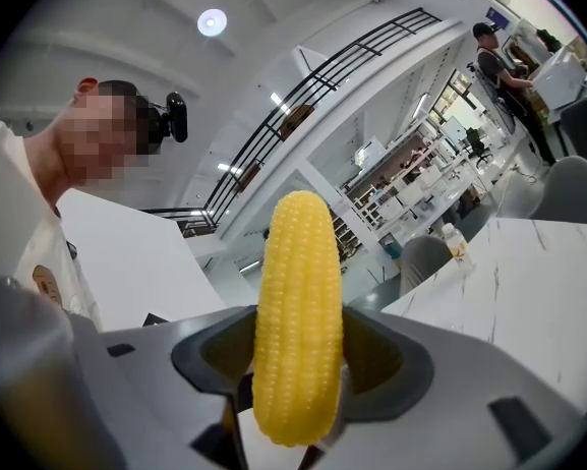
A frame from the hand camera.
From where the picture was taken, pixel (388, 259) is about 7 ft away.
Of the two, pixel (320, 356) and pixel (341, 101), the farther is pixel (341, 101).
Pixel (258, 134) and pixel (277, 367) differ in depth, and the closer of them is pixel (277, 367).
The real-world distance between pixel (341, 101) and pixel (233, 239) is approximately 11 ft.
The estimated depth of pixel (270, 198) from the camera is 9 ft.
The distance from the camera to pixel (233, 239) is 10 ft.
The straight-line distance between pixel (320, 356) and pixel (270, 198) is 9 ft.
